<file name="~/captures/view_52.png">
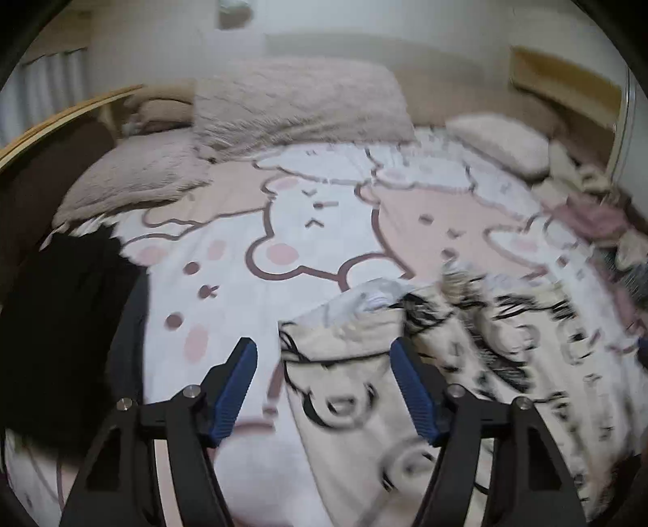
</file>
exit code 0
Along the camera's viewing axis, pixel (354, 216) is 0.377 meters out.
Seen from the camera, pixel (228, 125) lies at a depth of 0.548 meters.
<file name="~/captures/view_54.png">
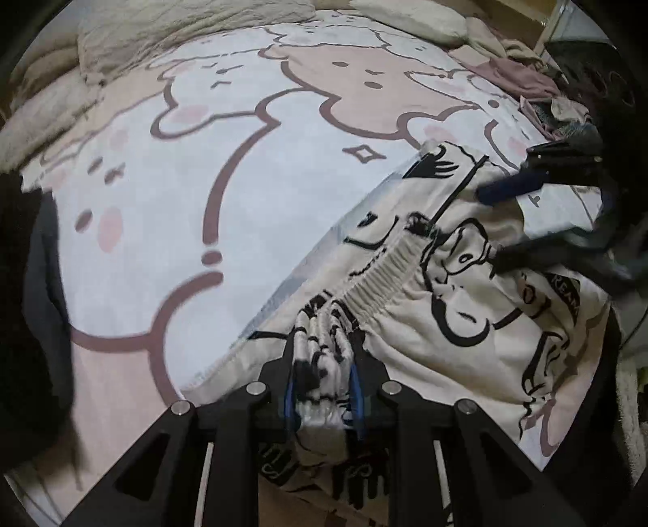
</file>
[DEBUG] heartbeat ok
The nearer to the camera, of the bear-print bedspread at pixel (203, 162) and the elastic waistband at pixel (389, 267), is the elastic waistband.
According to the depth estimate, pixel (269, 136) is 0.193 meters from the camera.
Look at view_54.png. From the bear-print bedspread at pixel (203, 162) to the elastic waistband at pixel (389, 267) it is 0.171 meters.
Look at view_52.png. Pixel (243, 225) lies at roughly 0.373 meters from the camera.
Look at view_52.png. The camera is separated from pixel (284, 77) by 0.555 meters.
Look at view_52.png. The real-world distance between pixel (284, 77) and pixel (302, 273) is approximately 0.643 meters.
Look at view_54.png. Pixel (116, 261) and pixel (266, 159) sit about 0.141 meters from each other.
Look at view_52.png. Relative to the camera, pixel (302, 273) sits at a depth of 0.301 meters.
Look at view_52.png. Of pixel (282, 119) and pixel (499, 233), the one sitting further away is pixel (282, 119).
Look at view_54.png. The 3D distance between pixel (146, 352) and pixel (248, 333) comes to 0.066 meters.
